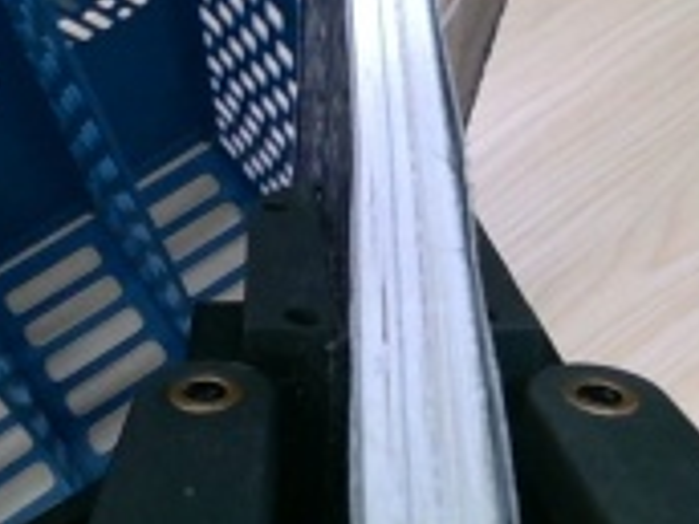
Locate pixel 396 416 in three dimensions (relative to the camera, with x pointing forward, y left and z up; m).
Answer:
(0.066, -0.003, -0.011)

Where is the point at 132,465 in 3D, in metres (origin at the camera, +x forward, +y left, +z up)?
(0.065, 0.016, -0.015)

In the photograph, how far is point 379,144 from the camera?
0.078 meters

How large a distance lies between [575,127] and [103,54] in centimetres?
29.4

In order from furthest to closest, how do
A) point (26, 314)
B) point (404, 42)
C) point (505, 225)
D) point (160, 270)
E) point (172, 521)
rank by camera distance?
point (505, 225) → point (26, 314) → point (160, 270) → point (404, 42) → point (172, 521)

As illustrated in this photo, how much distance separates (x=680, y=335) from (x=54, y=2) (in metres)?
0.369

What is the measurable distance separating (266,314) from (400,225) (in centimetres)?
1.8

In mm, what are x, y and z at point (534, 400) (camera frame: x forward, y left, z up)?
(76, -15, -11)

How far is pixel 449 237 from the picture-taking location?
74mm

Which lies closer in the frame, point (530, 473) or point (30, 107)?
point (530, 473)

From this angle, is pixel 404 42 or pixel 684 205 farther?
pixel 684 205

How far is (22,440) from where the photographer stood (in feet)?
1.505

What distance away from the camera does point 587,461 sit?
6.8 centimetres

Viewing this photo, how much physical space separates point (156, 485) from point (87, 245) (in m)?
0.466

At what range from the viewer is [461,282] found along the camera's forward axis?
72 mm

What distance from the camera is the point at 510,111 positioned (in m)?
0.561

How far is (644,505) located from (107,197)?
38.5 centimetres

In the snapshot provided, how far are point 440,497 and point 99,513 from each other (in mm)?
24

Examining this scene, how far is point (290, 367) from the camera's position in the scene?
83 mm

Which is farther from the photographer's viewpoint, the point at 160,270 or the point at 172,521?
the point at 160,270

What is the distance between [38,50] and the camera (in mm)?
330

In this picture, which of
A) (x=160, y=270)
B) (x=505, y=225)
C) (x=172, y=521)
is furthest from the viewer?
(x=505, y=225)

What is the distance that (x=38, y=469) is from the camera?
1.487 feet
